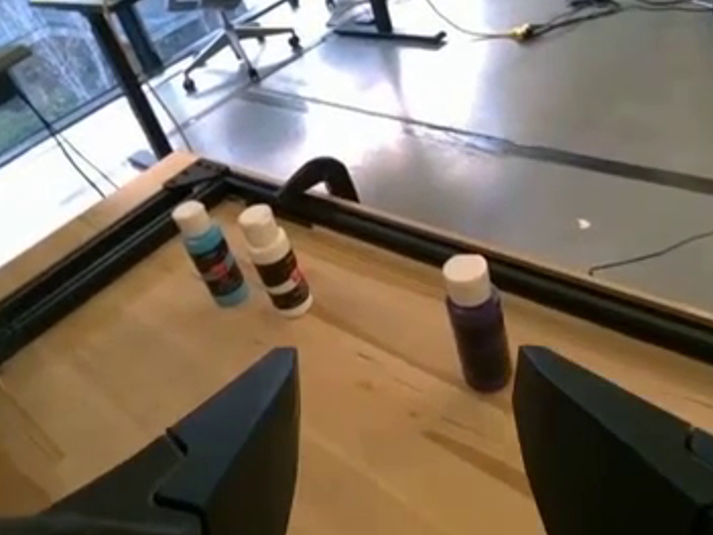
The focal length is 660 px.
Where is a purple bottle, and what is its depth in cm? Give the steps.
Location: (474, 306)
Opposite edges: (451, 327), (503, 318)
Size in the image = sqrt((503 - 451)**2 + (327 - 318)**2) = 53 px
Physical size ~ 3.3 cm
Depth = focal length * physical size / size in the image = 660 * 3.3 / 53 = 41.1 cm
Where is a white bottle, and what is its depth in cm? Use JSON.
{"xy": [267, 236], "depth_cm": 51.8}
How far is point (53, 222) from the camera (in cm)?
276.7
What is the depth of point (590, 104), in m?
2.375
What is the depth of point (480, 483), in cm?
39.6
